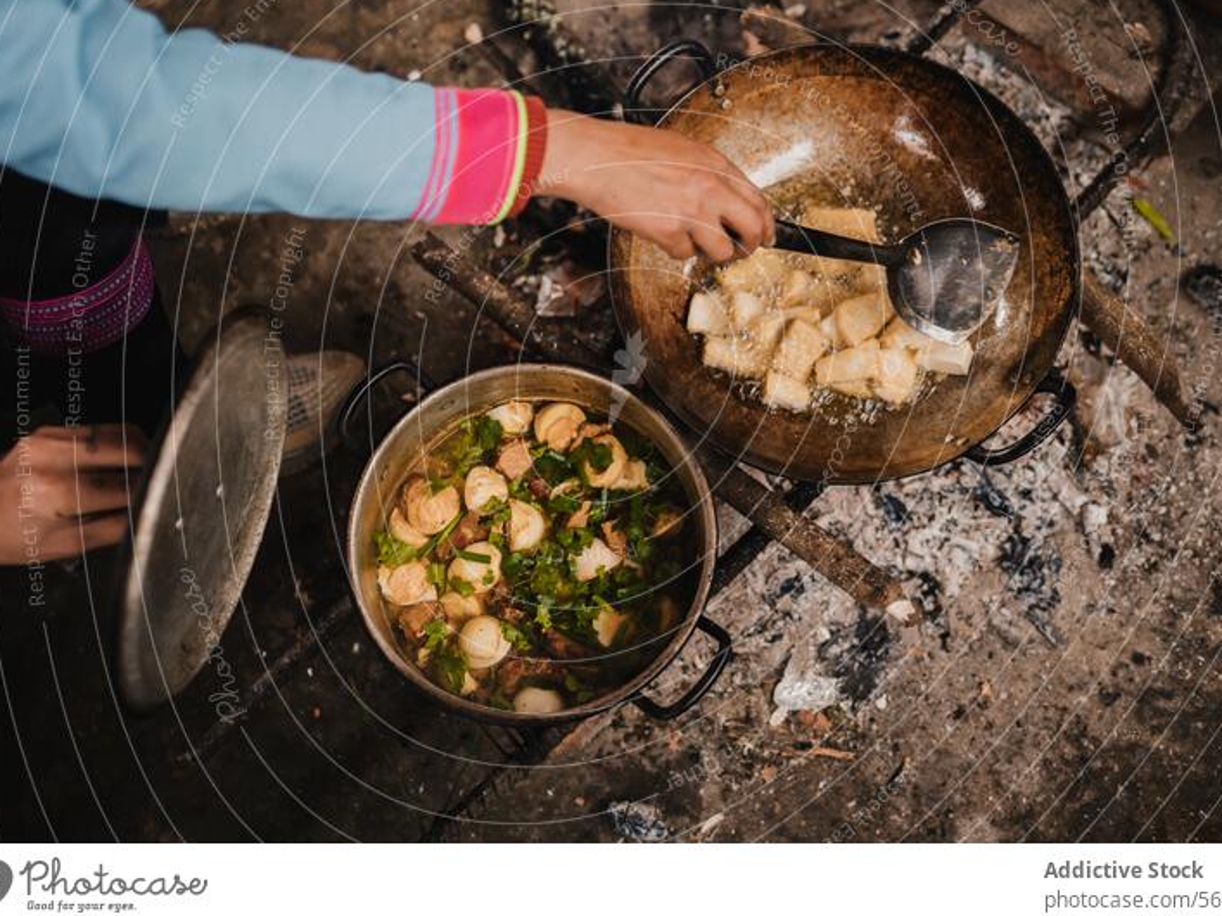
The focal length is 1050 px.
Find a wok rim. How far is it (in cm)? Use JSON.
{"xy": [1056, 203], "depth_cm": 83.6}
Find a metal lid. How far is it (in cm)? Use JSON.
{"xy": [201, 510], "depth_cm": 68.3}
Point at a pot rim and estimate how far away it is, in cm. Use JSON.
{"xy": [647, 671], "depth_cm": 75.6}
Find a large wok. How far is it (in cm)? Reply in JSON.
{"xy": [908, 185], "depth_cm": 89.8}
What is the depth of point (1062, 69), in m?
1.019
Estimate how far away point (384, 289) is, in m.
1.042
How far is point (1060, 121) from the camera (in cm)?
103.6
